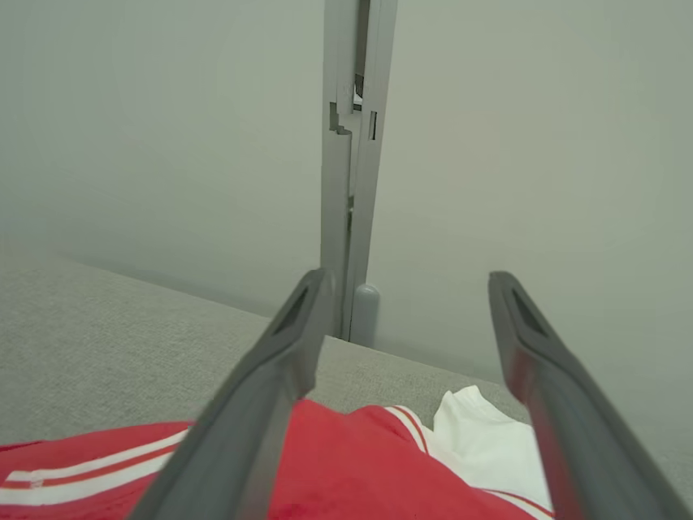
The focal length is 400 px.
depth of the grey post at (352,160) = 0.55 m
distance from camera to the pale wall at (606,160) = 0.43 m
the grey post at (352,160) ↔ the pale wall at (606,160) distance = 0.32 m
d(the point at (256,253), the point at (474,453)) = 0.50 m
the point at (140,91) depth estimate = 0.60 m
